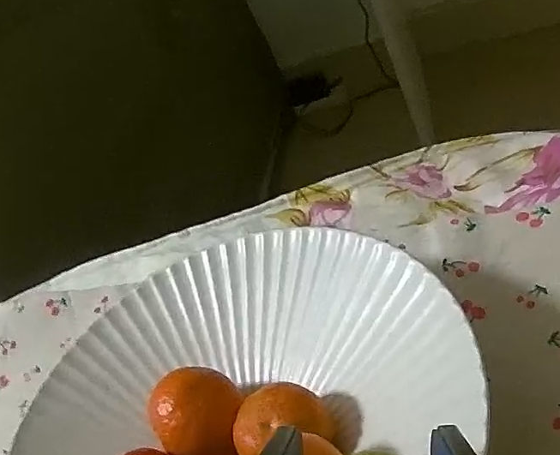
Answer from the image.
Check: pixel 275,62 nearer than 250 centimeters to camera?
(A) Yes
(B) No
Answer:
A
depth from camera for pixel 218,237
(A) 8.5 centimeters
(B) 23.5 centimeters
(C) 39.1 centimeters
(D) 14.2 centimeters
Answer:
C
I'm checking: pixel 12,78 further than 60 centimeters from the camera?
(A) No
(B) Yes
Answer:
A
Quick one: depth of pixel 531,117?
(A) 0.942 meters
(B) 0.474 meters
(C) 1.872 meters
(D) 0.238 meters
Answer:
A
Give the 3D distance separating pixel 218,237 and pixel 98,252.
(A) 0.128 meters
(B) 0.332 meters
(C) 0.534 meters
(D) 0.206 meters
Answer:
D
